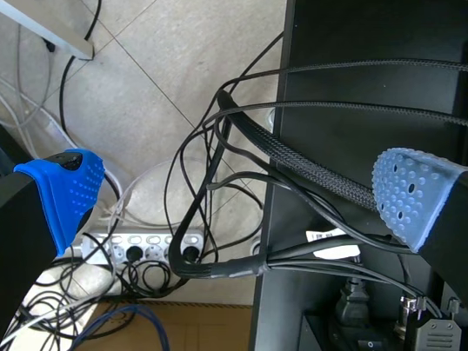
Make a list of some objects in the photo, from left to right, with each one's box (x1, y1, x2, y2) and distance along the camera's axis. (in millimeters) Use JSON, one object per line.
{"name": "blue cable", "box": [69, 305, 170, 351], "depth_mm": 691}
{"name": "cardboard box", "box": [78, 301, 251, 351], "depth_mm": 713}
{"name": "white power strip", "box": [81, 228, 204, 265], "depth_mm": 789}
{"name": "white cable", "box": [107, 157, 204, 233], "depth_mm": 794}
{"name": "black cable", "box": [207, 171, 345, 222], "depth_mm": 295}
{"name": "black cable", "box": [397, 255, 412, 285], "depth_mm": 296}

